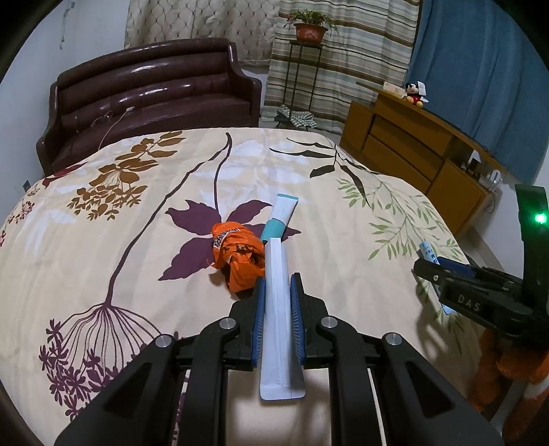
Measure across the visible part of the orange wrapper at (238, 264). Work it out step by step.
True span ≈ 5.0 cm
Edge pixels: (238, 223), (238, 291)
Apparent span = 291 − 223 = 68 px
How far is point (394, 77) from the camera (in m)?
1.424
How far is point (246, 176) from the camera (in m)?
0.255
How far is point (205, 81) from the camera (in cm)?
151.7
